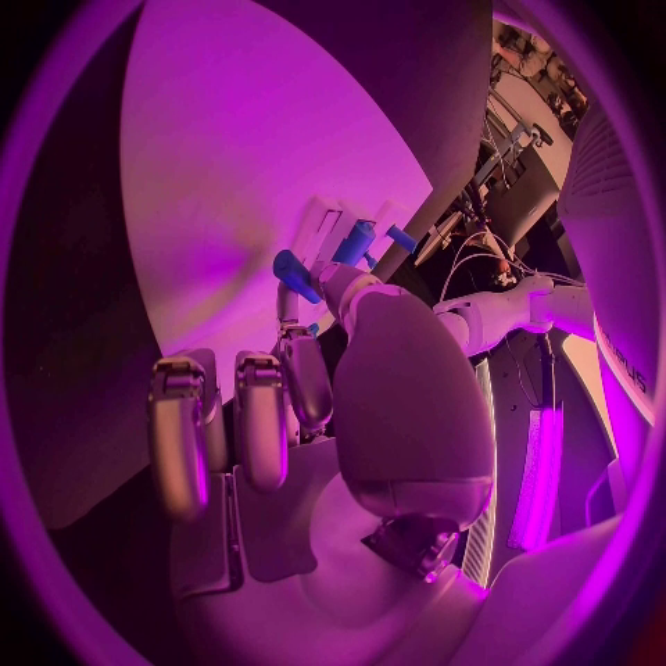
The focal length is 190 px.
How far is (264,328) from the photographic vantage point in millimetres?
212

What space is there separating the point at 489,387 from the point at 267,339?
3.37m

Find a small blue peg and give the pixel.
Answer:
(294, 274)

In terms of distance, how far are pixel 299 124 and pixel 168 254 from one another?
0.08 m

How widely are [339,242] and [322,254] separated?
0.055 feet

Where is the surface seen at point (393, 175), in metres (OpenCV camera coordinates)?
(0.067, -0.129, 0.159)

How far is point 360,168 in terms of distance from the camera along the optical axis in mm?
123

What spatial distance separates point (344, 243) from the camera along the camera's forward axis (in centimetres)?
15.3

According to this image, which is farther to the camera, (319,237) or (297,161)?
(319,237)

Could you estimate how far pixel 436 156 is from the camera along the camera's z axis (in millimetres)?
191

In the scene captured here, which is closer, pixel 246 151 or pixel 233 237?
pixel 246 151

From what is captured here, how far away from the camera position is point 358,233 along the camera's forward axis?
0.477 feet

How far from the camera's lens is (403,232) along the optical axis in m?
0.24

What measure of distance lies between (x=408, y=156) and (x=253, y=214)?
0.16 metres

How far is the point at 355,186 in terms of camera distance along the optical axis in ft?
0.45

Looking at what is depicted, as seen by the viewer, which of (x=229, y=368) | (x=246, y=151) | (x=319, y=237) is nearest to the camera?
(x=246, y=151)

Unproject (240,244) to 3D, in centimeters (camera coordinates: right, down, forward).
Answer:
(-5.4, -4.3, 10.2)

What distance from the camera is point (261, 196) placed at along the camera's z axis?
88 millimetres
